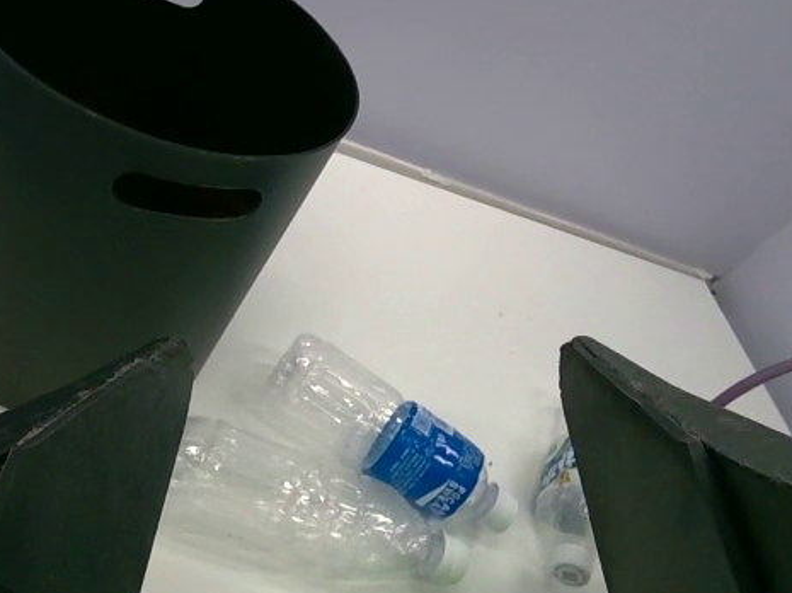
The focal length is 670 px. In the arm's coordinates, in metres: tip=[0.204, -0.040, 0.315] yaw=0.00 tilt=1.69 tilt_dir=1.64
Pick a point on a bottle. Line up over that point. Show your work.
Bottle: at (304, 515)
Spot straight below the gripper: below the image
Offset right in the image: about 0.087 m
Offset up in the image: about 0.111 m
Image right, in the arm's axes = (cos(yaw), sin(yaw)) = (cos(0.00), sin(0.00)) = (1.000, 0.000)
Image up, in the arm's axes = (-sin(yaw), cos(yaw)) = (0.000, 1.000)
Move = offset right * image right + offset up * image up = 0.087 * (1.000, 0.000) + 0.111 * (0.000, 1.000) = (0.087, 0.111) m
New position = tip + move = (0.204, -0.040) + (0.087, 0.111) = (0.291, 0.071) m
Length of the move = sqrt(0.087^2 + 0.111^2) = 0.141 m
Lined up before moving (within 0.02 m)? 0.141 >= 0.02, so no
